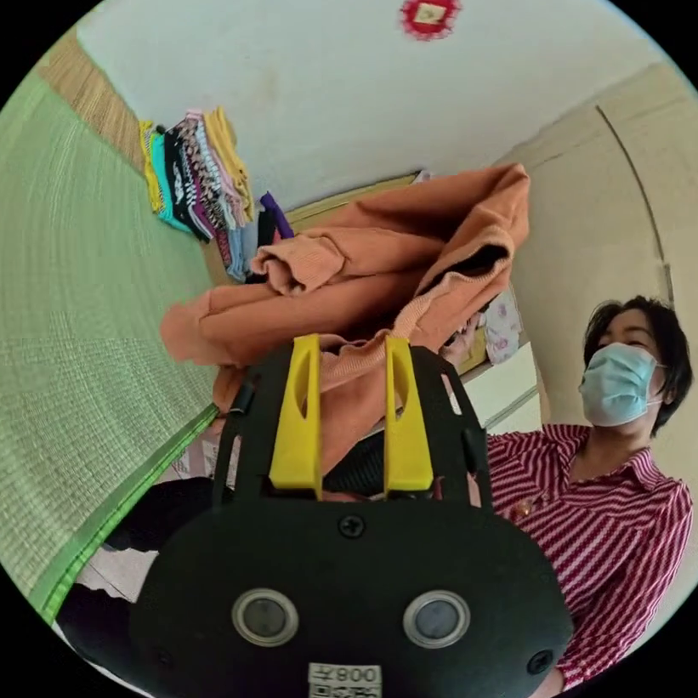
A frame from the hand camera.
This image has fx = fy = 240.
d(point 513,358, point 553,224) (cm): 159.4
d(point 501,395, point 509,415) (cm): 29.2
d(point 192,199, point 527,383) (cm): 320.5
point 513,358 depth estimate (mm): 2195
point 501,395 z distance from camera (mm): 2197
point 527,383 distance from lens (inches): 89.0
